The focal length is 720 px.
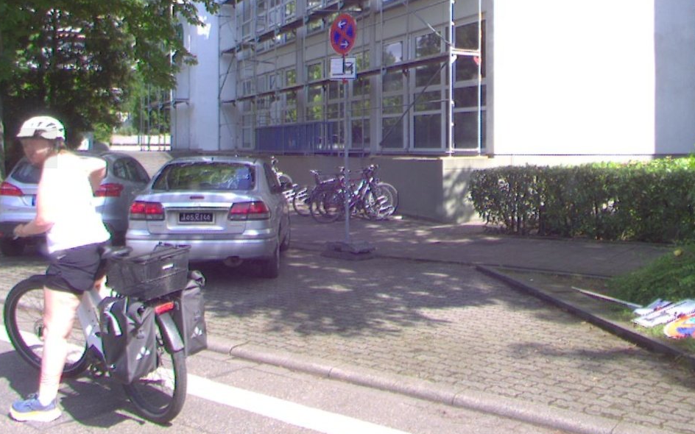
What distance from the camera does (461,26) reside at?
1599 cm

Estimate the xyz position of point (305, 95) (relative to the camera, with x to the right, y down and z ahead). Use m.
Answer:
(-1.25, -3.53, 21.92)

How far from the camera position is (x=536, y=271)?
9174mm

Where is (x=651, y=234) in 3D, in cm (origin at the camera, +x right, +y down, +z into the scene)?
(465, 27, 1075)

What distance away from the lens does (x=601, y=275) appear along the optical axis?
8.65m

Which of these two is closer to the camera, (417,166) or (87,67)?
(417,166)

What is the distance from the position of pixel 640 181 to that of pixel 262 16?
20757 mm

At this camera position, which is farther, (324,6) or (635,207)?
(324,6)

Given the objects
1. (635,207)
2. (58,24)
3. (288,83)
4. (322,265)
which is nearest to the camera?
(322,265)

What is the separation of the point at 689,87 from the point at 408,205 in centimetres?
789

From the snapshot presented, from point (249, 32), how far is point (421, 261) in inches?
910

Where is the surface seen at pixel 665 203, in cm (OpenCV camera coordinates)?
(481, -18, 1055)

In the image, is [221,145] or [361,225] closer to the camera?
[361,225]

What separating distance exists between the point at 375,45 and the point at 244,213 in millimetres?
12439

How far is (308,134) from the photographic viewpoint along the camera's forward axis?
65.6ft

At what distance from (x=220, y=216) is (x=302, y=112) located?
55.6 feet

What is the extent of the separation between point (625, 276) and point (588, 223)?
2.93 m

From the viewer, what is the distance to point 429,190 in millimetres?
15067

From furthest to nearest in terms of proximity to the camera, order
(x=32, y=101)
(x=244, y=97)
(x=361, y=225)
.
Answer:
(x=244, y=97) → (x=32, y=101) → (x=361, y=225)

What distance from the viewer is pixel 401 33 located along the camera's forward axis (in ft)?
59.6

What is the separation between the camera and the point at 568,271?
8882mm

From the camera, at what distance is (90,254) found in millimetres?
4378

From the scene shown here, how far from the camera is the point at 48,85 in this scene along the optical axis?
19827mm
